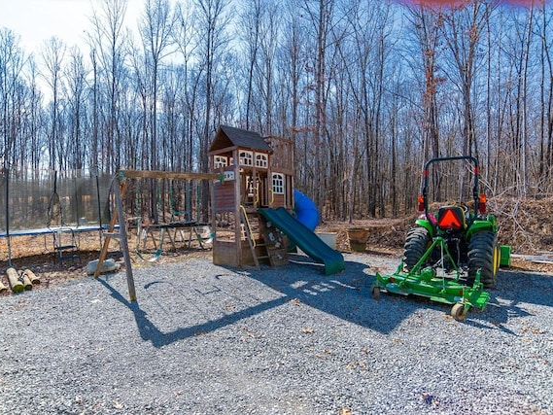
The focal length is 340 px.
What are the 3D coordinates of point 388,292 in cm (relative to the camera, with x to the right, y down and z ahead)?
(175, 132, 522)

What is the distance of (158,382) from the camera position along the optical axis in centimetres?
292

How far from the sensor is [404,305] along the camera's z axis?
15.8 feet

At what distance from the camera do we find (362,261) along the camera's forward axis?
8.45m

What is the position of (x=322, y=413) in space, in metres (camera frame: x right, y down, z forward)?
(0.33, 1.50, 2.43)

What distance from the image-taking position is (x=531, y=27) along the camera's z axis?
50.0ft

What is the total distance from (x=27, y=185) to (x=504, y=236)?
1325 centimetres

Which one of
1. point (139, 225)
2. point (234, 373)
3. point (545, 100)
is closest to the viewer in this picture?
point (234, 373)

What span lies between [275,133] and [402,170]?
1342 centimetres

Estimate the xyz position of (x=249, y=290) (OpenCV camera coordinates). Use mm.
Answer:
(-476, 1453, 5922)

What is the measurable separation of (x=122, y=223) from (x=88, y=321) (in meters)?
1.58

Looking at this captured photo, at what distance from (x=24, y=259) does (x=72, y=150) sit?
22201 mm

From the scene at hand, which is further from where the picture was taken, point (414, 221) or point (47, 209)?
point (414, 221)

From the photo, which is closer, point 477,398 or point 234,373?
point 477,398

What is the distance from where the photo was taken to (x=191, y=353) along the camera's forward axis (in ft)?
11.5

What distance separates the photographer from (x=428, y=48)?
49.7 ft

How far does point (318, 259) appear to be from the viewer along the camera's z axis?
22.9 ft

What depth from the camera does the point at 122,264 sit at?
8.25 meters

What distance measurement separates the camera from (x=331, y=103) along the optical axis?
23342mm

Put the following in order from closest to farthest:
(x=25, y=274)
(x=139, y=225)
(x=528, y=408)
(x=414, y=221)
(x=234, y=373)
(x=528, y=408)
(x=234, y=373)
(x=25, y=274)
(x=139, y=225)
(x=414, y=221)

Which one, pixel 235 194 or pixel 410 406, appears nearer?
pixel 410 406

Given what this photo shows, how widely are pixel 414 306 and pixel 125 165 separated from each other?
26369mm

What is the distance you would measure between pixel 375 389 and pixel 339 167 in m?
22.7
